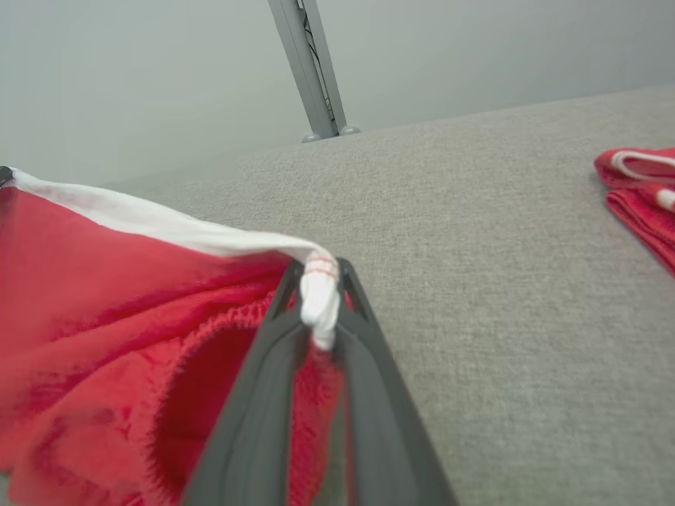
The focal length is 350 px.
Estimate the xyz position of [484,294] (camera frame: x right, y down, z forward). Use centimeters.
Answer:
(5.9, 1.7, 14.1)

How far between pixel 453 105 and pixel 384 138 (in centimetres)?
31.0

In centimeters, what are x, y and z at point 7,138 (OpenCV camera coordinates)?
(-75.9, -26.3, 73.1)

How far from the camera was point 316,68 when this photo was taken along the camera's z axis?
0.53 meters

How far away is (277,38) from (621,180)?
19.54 inches

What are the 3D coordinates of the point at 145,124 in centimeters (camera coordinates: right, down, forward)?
(-37.3, -25.0, 64.4)

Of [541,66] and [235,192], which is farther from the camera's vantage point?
[541,66]

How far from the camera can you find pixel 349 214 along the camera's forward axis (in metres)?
0.20

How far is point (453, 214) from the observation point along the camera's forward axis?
7.12 inches

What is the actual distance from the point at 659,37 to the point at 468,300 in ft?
1.73

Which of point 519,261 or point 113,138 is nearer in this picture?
point 519,261

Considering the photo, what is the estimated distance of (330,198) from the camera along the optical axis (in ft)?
0.73

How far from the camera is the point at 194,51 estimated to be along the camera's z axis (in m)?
0.53

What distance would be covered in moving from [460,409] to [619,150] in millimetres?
139

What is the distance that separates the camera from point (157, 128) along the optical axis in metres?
0.65

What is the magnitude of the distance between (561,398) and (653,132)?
0.604ft

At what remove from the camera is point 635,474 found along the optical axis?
92 mm

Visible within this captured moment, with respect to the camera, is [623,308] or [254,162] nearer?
[623,308]

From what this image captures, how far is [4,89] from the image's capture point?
637mm

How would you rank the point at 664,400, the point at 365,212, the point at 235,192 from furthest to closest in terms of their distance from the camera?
the point at 235,192 > the point at 365,212 > the point at 664,400

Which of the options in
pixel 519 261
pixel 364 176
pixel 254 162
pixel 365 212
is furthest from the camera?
pixel 254 162

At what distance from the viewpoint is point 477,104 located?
52.1cm

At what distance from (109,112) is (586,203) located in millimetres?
773
